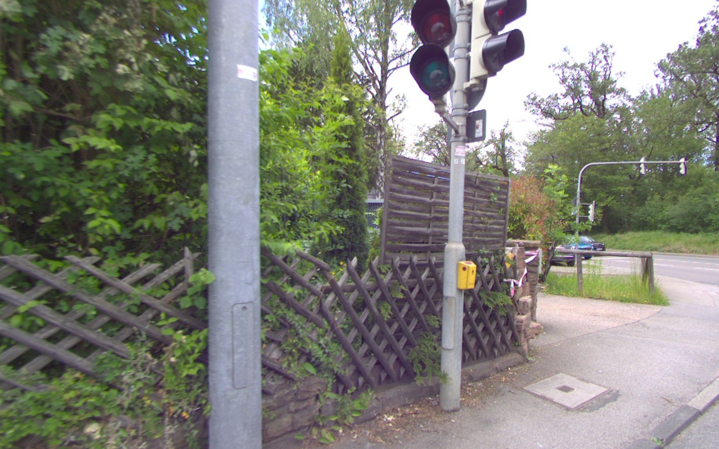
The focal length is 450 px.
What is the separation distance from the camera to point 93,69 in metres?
2.20

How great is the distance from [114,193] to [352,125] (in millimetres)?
2722

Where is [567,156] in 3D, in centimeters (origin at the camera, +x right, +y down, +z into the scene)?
(2283, -719, 4939)

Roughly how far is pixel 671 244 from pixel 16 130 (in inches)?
1651

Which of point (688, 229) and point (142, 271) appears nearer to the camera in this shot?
point (142, 271)

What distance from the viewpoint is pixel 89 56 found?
202 cm

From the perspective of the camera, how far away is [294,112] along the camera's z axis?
307cm

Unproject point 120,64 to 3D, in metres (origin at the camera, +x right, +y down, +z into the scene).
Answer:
(-1.09, -0.71, 2.13)

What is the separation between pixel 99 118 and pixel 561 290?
9555mm

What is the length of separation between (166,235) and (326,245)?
2180 millimetres

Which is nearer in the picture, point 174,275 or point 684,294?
point 174,275

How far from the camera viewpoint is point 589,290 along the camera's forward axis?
9.52 m

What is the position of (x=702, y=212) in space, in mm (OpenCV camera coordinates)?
(29924, -1039, 38708)

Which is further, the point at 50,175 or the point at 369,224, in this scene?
the point at 369,224

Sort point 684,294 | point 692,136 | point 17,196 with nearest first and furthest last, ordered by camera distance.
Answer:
point 17,196 < point 684,294 < point 692,136

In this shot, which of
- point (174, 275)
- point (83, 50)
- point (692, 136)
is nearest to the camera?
point (83, 50)

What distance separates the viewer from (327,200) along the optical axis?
14.8 ft

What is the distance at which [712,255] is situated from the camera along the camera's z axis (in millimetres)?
30214

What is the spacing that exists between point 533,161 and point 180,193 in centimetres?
5083

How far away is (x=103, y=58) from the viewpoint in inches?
84.0

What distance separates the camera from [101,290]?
2510 millimetres

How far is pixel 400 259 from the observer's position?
363 centimetres

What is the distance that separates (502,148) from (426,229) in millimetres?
56604
